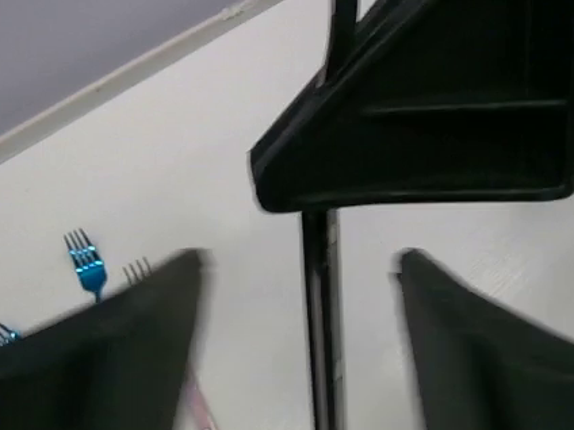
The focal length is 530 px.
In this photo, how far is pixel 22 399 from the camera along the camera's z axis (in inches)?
2.55

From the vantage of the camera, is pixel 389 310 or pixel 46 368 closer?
pixel 46 368

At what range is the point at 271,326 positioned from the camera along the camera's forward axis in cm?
45.7

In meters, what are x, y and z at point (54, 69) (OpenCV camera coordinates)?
(-0.246, -0.155, 0.569)

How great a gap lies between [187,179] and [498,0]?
0.438 m

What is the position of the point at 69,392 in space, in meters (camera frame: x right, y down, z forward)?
(-0.030, 0.025, 0.076)

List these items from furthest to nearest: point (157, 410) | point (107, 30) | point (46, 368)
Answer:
point (107, 30)
point (157, 410)
point (46, 368)

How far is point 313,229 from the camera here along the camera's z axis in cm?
14.5

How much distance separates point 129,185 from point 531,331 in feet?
1.631

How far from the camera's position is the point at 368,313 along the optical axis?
45.4 centimetres

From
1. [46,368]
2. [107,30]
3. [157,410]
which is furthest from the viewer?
[107,30]

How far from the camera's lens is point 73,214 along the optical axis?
1.727ft

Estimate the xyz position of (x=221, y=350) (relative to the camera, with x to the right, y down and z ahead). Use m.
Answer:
(-0.054, 0.114, 0.452)

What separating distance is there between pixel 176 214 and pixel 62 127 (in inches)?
6.94

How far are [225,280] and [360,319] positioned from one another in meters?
0.125

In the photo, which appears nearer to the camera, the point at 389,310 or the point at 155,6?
the point at 389,310

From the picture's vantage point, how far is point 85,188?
540mm

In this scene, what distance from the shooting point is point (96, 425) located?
85 millimetres

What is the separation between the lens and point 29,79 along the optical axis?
1.837 feet

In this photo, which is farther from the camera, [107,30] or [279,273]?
[107,30]

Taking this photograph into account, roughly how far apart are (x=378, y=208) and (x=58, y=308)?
0.303 meters

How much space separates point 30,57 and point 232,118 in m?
0.210

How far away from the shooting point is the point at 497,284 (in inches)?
17.90
